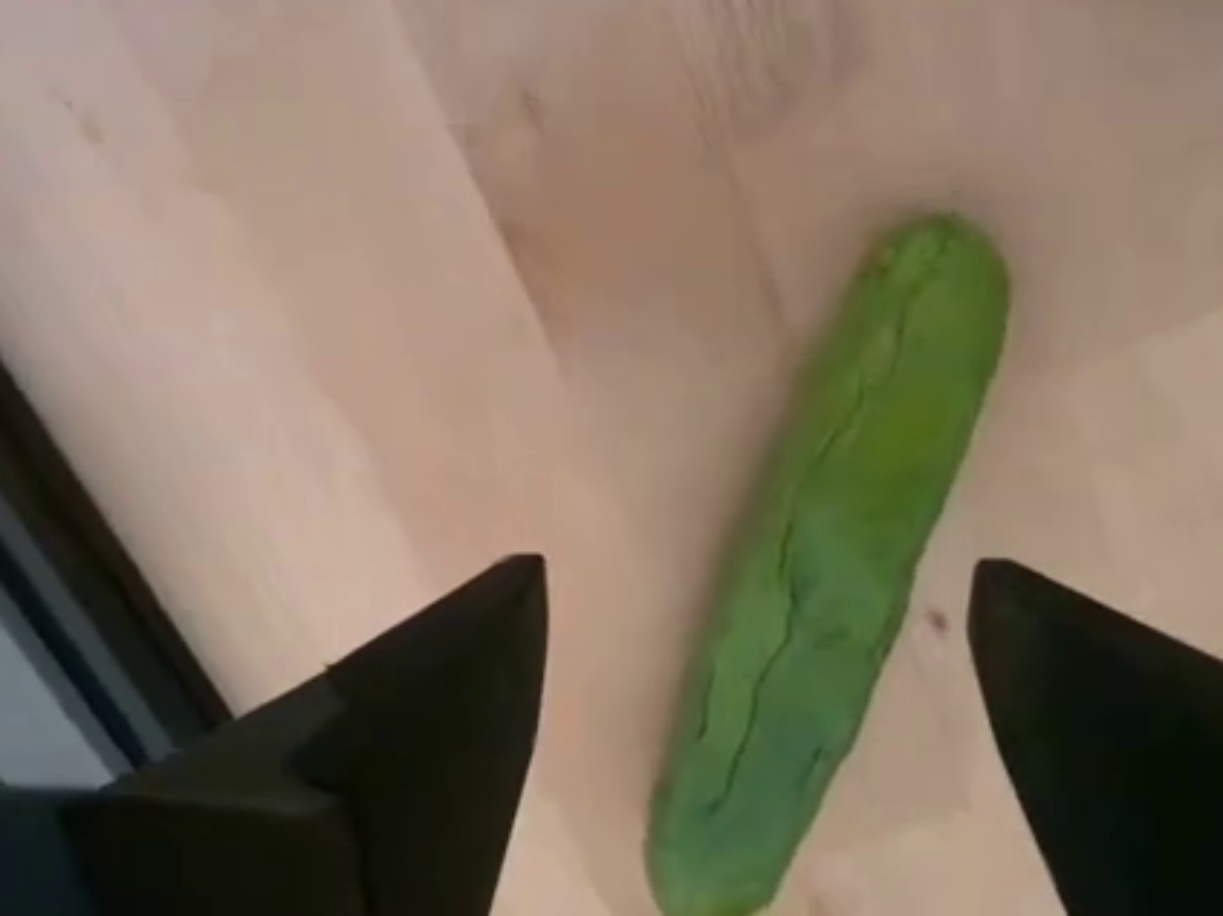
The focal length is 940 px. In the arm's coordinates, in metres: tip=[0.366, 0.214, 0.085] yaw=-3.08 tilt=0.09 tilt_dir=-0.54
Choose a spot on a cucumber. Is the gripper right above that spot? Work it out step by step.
Cucumber: pixel (825, 567)
Where the gripper would land: (765, 414)
Gap right in the picture ~ 0.011 m
Gap up in the picture ~ -0.021 m
Picture right, in the arm's axes = (cos(yaw), sin(yaw)) = (cos(-3.08), sin(-3.08)) = (-0.998, -0.062)
Picture up, in the arm's axes = (-sin(yaw), cos(yaw)) = (0.062, -0.998)
Move = gap right * picture right + gap up * picture up = 0.011 * (-0.998, -0.062) + (-0.021) * (0.062, -0.998) = (-0.012, 0.020) m
Target = tip + move = (0.366, 0.214) + (-0.012, 0.020) = (0.354, 0.234) m
Length of the move = sqrt((-0.012)**2 + 0.020**2) = 0.023 m
Lined up (within 0.02 m)? 0.023 >= 0.02, so no
